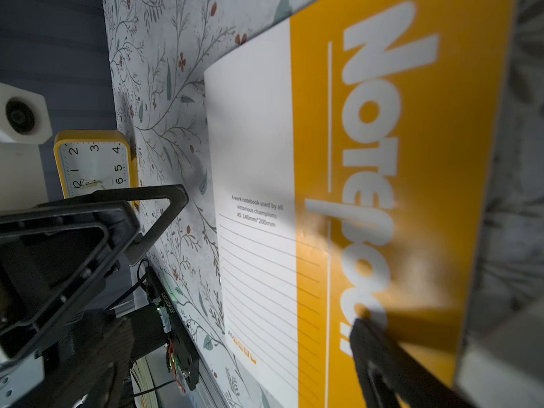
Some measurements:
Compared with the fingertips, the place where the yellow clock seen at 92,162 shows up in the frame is higher.
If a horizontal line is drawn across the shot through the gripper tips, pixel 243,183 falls above it.
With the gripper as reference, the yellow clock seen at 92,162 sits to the left.
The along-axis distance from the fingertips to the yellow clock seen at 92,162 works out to 27.4 cm.
